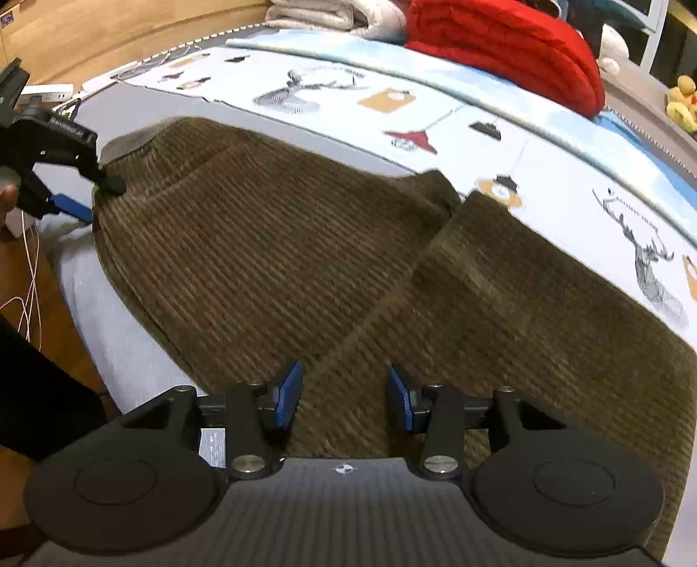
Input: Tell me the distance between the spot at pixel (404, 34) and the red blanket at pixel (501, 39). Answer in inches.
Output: 12.0 inches.
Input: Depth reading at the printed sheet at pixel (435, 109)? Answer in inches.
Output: 18.6 inches.
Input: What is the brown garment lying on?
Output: It is lying on a bed with a grey and white printed sheet.
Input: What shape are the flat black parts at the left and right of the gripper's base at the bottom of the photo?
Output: Round, like discs
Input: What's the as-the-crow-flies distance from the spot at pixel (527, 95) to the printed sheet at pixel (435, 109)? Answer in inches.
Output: 14.1 inches.
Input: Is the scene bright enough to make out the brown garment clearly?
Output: Yes, the scene is well lit and the brown garment is easy to see.
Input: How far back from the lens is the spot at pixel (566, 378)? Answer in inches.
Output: 6.7 inches.
